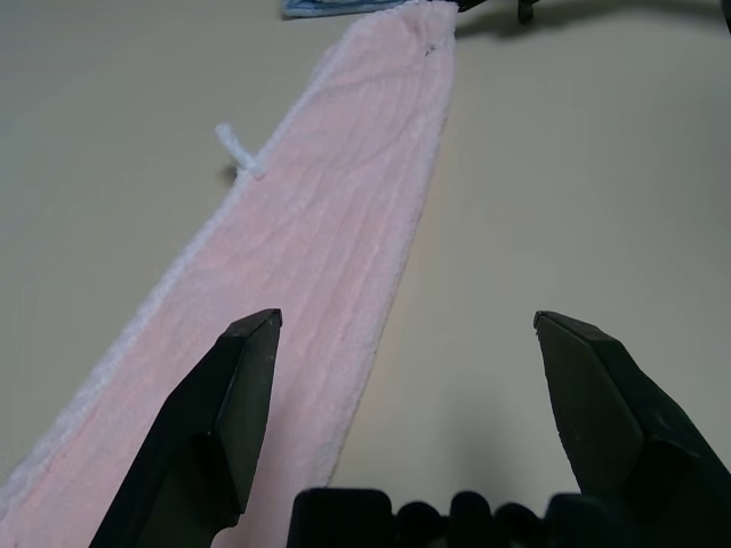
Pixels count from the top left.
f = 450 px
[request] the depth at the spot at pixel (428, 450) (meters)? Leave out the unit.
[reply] 0.175
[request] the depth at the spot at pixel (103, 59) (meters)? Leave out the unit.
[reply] 0.468
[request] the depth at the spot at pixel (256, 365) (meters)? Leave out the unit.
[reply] 0.102
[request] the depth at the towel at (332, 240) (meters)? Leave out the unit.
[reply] 0.240
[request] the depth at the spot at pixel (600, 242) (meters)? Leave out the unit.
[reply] 0.232
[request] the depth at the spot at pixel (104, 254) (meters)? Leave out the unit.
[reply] 0.270
